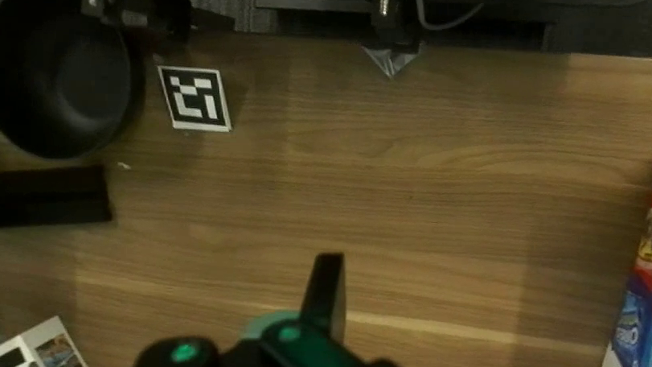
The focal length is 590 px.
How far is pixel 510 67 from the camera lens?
54.6 cm

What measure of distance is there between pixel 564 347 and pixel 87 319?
1.820ft

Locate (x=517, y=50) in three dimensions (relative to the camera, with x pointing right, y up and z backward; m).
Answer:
(0.181, 0.126, -0.543)

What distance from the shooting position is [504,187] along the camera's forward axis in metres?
0.568

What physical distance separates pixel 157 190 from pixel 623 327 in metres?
0.508

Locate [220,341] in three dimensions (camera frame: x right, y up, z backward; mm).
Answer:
(-120, -184, -700)

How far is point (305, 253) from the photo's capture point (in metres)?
0.646

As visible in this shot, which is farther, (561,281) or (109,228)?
(109,228)

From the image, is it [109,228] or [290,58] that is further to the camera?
[109,228]

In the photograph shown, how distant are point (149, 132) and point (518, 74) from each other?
15.62 inches

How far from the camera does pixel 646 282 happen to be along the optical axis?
484 mm

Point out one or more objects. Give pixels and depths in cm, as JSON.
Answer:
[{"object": "black pan", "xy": [56, 78], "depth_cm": 68.5}, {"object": "printed marker", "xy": [193, 98], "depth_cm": 63.4}]

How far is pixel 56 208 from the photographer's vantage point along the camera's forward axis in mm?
706

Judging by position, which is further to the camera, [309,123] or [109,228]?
[109,228]

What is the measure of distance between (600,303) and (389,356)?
22.9cm

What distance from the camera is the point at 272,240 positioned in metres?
0.655

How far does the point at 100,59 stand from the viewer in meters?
0.666

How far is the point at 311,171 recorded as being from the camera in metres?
0.625
